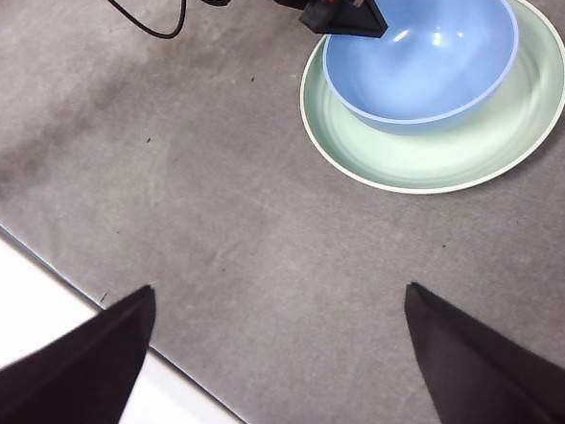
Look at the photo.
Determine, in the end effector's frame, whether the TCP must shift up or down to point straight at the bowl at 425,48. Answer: up
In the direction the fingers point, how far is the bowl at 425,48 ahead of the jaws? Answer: 29.8 cm
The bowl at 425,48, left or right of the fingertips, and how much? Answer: right: 12.7 cm
